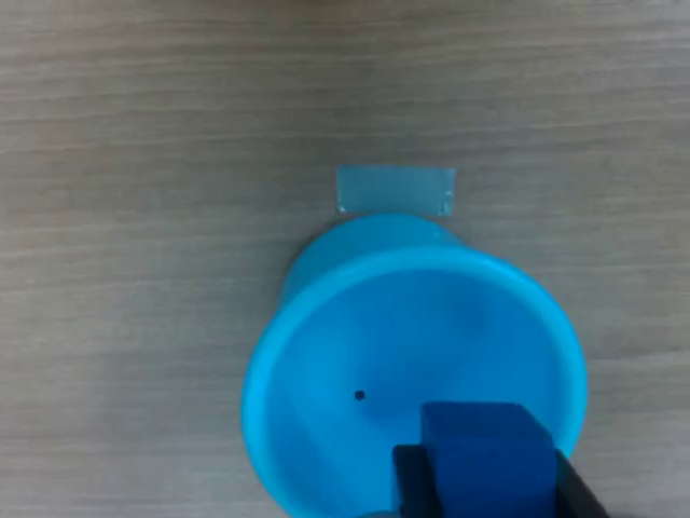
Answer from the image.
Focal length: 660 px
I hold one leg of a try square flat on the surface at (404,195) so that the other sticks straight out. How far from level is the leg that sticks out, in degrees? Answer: 89
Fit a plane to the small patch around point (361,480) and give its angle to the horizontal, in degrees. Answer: 81
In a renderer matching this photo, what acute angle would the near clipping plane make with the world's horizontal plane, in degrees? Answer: 19
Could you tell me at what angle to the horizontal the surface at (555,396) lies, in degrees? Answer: 81
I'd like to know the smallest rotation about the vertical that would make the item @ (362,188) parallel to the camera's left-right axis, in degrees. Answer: 3
